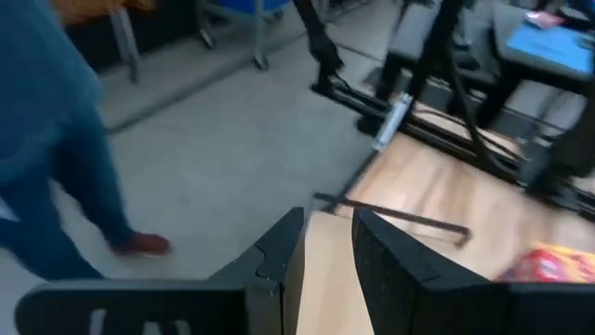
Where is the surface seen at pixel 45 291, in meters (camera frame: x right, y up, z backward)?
(-0.028, -0.013, -0.032)

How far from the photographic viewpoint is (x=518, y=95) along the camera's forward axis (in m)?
0.96

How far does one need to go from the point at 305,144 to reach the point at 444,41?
1410 mm

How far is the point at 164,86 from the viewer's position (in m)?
2.32

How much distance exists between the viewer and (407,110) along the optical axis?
0.75 metres

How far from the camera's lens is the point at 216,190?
5.467 feet

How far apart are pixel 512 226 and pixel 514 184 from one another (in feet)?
0.44

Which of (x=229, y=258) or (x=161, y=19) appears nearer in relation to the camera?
(x=229, y=258)

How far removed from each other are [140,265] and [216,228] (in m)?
0.36

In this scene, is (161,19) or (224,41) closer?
(161,19)

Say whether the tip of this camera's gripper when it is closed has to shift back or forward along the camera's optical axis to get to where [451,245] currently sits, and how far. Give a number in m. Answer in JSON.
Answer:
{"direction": "forward", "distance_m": 0.280}

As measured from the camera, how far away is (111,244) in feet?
4.10

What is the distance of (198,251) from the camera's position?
55.16 inches

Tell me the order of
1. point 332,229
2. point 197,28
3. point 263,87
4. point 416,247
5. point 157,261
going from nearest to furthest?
point 416,247
point 332,229
point 157,261
point 263,87
point 197,28

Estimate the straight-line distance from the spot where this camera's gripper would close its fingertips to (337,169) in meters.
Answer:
1.77

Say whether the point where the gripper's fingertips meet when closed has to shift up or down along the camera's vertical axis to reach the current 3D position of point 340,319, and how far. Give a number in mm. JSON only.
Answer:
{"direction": "down", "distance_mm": 136}

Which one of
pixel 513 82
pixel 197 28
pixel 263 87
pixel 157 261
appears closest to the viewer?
pixel 513 82

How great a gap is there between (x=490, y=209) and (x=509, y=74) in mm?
527

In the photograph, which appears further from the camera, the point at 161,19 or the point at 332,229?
the point at 161,19

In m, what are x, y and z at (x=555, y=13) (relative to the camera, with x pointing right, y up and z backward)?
(1.016, 0.621, -1.189)

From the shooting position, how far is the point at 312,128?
7.005ft

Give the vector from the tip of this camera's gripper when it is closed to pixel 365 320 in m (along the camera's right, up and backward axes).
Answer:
(0.057, -0.138, -0.200)

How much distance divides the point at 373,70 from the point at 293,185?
180.1 centimetres

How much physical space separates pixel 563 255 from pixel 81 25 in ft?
8.93

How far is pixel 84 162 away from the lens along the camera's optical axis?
902 millimetres

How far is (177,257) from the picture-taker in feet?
4.50

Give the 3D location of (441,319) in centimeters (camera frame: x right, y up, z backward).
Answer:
(2.4, -2.6, -5.1)
